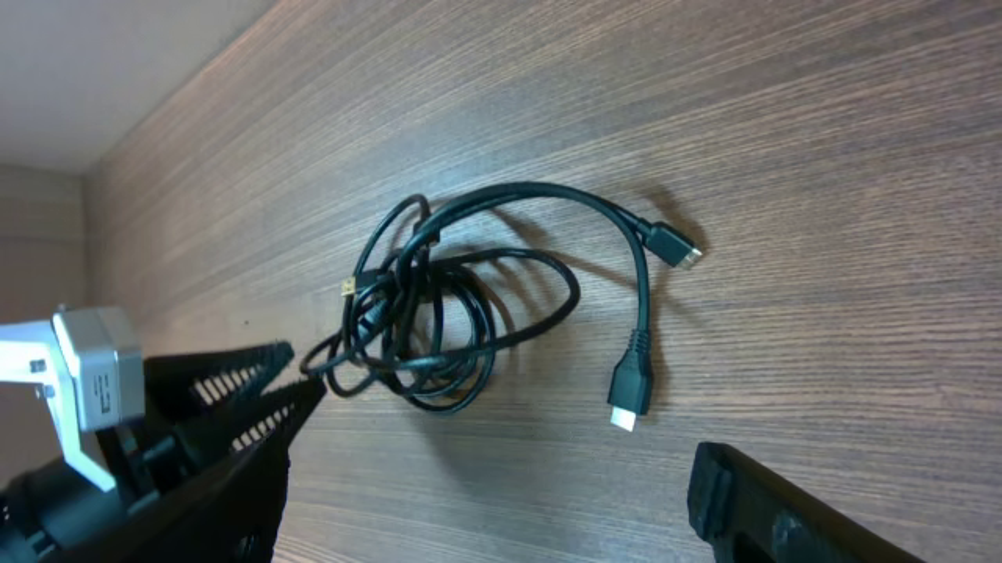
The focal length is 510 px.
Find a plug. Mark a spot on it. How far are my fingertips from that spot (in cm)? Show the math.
Where the fingertips would meet: at (494, 466), depth ~ 9.5 cm
Plug: at (631, 385), depth ~ 25.8 cm
Ahead = object depth - fingertip depth = 25.8 - 9.5 = 16.3 cm
Right of the fingertips ~ 6.9 cm
Down from the fingertips ~ 1.9 cm
Straight-line distance = sqrt(ahead**2 + right**2 + down**2) = sqrt(16.3**2 + 6.9**2 + 1.9**2) = 17.8 cm
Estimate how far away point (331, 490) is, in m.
0.428
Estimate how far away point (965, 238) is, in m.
0.192
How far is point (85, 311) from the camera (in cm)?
21.5
